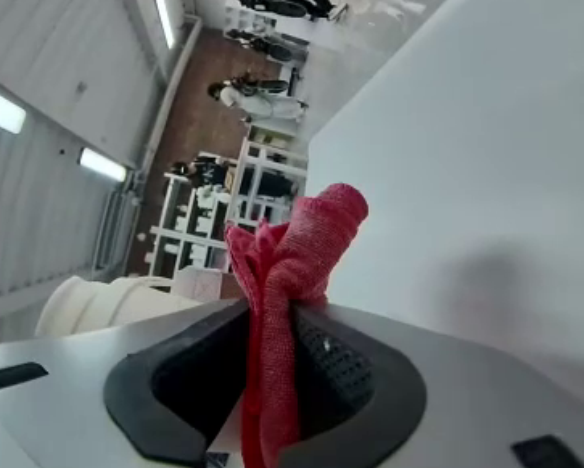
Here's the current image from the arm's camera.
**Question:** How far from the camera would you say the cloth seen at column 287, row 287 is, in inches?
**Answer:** ~4.2 inches.

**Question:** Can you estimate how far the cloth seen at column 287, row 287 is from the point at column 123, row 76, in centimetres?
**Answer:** ~380.8 centimetres.

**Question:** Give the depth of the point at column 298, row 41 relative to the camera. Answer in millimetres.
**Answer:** ~3431 millimetres.

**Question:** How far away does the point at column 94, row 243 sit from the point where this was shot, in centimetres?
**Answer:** ~300.3 centimetres.

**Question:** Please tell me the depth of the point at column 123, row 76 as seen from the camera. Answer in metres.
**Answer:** ~2.356 metres.

